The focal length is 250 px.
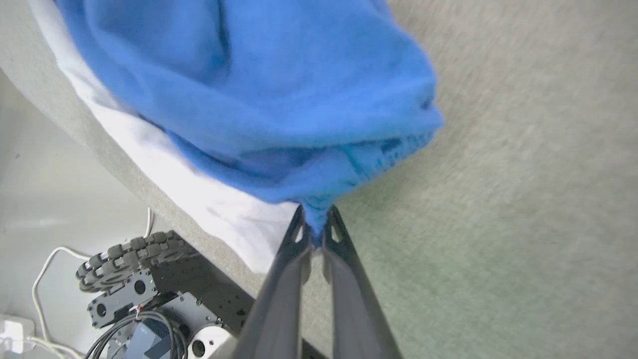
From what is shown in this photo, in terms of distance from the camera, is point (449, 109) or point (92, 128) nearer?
point (449, 109)

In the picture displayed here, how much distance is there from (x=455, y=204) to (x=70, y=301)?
953mm

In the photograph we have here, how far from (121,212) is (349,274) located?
0.759m

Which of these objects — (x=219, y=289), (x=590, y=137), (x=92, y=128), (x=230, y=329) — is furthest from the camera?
(x=219, y=289)

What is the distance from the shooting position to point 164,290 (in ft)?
1.274

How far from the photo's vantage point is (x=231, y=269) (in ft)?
0.546

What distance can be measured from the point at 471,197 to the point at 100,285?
553 millimetres

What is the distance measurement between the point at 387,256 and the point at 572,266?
0.079 metres

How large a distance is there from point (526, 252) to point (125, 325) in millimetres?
554

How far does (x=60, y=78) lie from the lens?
223 millimetres

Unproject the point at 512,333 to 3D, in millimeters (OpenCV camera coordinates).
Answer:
(91, 73, 110)

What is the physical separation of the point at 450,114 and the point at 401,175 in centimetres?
3.6

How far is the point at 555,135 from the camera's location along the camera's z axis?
0.101 metres

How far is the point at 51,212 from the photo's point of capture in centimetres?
72.2

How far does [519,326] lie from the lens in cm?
10.9

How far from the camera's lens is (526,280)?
0.351 ft

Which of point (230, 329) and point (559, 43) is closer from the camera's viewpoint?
point (559, 43)

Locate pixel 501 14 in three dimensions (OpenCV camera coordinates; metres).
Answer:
(0.083, -0.074, 0.107)

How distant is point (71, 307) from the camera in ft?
2.046

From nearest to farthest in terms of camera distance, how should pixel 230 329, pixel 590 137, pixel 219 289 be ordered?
pixel 590 137 < pixel 230 329 < pixel 219 289

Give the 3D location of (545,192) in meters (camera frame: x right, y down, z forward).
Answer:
(0.099, 0.007, 0.103)

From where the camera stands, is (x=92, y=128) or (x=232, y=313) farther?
(x=232, y=313)

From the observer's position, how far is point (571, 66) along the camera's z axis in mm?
99
